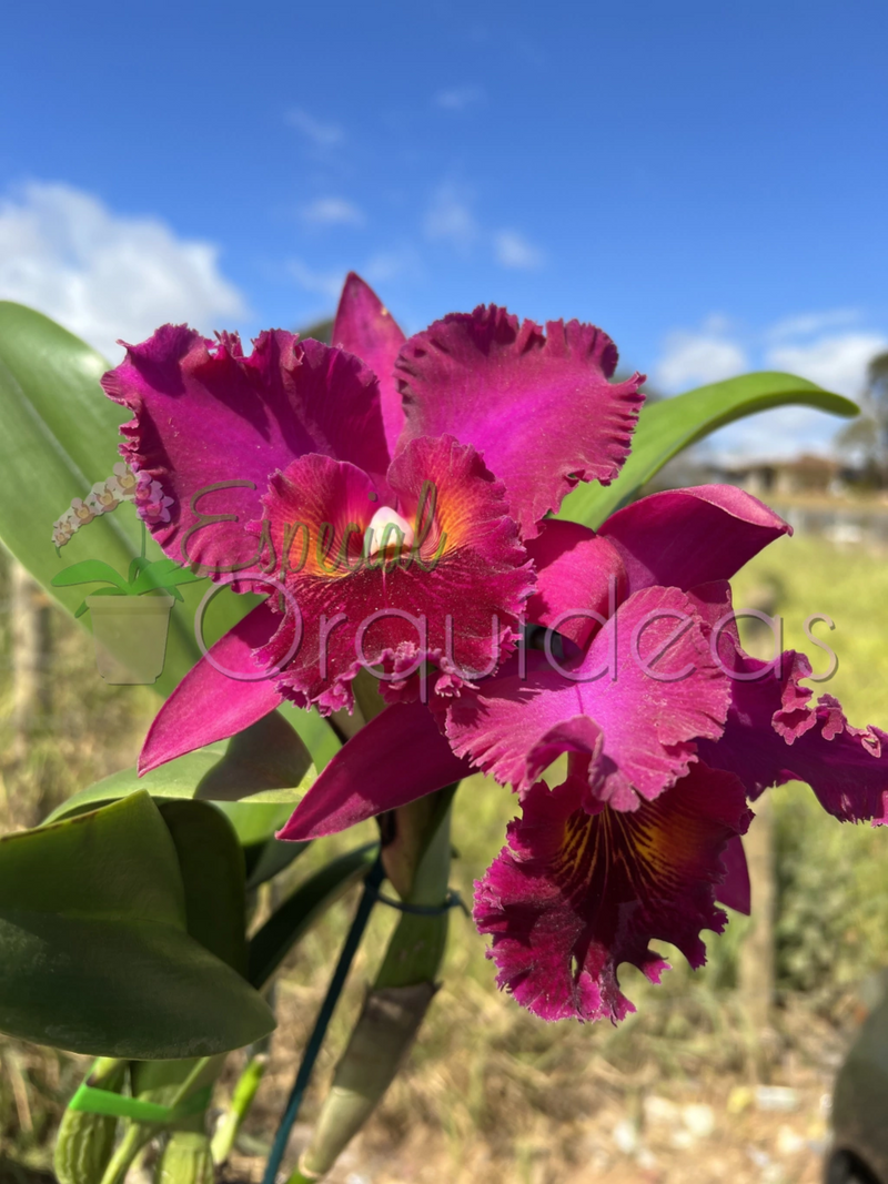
### Check whether the width of the green wire tie at 138,1106 is under 2 cm. (yes/no)
yes

### i need the depth for the ruffled orchid petal at 604,706
around 25 cm

